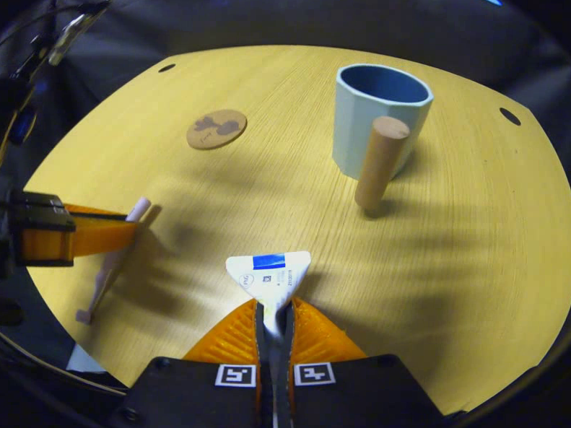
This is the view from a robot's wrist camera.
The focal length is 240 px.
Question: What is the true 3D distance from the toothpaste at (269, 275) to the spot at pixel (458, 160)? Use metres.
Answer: They're about 0.251 m apart.

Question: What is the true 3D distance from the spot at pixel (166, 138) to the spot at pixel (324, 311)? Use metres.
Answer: They're about 0.308 m apart.

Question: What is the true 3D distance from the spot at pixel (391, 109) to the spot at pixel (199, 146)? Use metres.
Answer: They're about 0.218 m apart.

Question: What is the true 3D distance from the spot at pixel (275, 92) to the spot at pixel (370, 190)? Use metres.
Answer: They're about 0.257 m apart.

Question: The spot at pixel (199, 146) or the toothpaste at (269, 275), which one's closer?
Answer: Going with the toothpaste at (269, 275).

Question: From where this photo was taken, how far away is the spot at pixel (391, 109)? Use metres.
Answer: Estimated at 0.122 m.

